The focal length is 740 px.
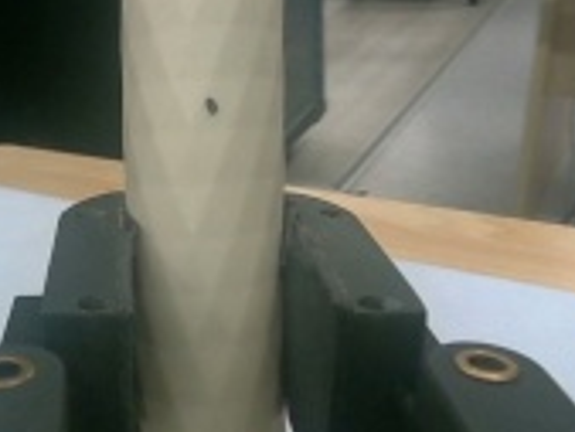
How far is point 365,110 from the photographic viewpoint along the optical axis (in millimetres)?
2434

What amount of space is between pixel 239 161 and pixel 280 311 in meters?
0.021

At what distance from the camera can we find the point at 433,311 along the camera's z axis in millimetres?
394

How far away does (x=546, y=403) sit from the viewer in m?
0.073

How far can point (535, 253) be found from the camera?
1.549 feet

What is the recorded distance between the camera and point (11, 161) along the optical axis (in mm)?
623

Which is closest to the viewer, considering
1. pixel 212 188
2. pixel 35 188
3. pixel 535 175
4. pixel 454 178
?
pixel 212 188

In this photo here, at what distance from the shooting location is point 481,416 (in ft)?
0.230

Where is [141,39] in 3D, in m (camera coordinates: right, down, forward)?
(-0.019, -0.022, 0.094)

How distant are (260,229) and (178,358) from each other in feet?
0.065

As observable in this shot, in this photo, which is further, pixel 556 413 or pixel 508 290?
pixel 508 290

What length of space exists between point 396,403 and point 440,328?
0.309 meters

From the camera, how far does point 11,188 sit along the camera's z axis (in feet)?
1.890

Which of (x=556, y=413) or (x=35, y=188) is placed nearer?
(x=556, y=413)

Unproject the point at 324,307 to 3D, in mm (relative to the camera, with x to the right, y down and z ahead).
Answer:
(4, 10, 84)

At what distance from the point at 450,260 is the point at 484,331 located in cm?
9.2

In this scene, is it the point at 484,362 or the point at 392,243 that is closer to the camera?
the point at 484,362

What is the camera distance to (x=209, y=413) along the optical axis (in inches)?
3.70

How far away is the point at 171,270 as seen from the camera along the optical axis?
3.70 inches

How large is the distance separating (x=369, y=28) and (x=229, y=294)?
324.0 centimetres

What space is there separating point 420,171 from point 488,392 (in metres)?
1.992

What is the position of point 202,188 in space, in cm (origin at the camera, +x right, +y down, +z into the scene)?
(-1.1, -0.3, 9.3)

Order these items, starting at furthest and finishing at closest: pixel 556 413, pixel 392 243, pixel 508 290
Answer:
pixel 392 243, pixel 508 290, pixel 556 413
